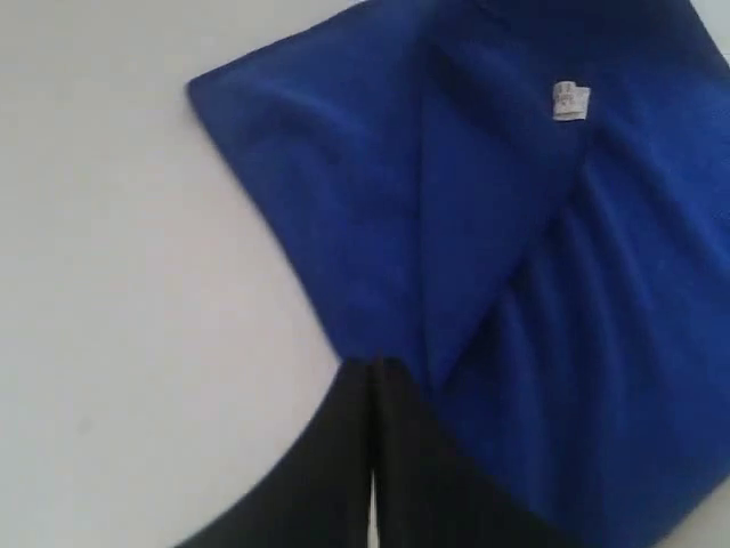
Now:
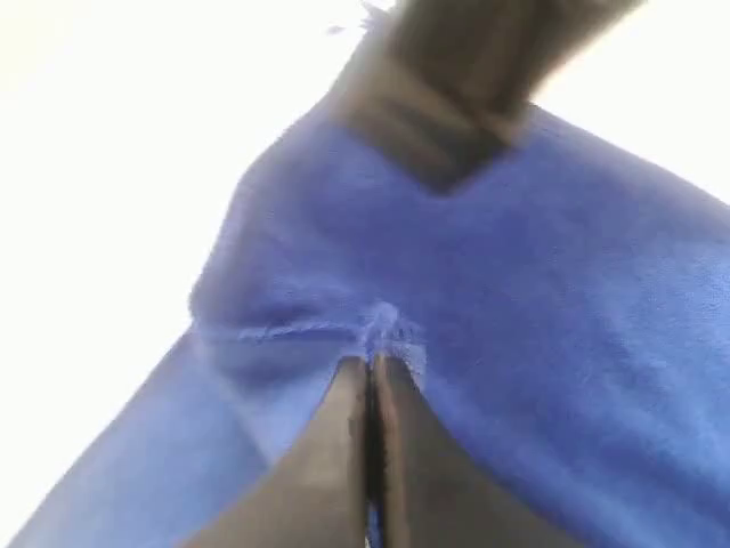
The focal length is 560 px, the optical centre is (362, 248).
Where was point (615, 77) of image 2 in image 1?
out of view
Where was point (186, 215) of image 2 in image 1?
out of view
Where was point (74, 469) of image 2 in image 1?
[265, 51]
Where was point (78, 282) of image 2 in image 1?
out of view
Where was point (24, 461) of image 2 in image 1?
[229, 37]
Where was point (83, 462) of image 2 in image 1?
[272, 49]
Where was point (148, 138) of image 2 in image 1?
out of view
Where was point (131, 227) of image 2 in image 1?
out of view
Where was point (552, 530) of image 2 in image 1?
on the gripper
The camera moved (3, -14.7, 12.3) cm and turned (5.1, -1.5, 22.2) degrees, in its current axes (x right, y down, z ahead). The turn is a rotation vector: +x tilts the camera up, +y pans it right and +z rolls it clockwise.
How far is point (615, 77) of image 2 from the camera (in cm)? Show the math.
Same point in image 1: out of view, so can't triangulate
Depth: about 27.3 cm
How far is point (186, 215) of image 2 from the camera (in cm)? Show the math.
Same point in image 1: out of view, so can't triangulate
Depth: about 27.8 cm
